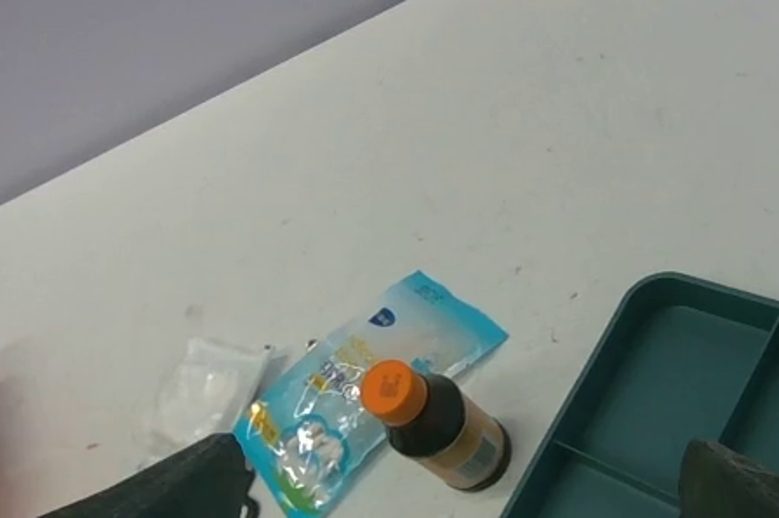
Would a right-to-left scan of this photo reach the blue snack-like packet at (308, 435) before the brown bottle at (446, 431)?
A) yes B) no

B) no

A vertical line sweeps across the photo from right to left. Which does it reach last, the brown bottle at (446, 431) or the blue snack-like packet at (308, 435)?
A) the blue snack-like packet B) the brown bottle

A) the blue snack-like packet

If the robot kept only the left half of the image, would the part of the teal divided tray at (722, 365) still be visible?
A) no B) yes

A) no

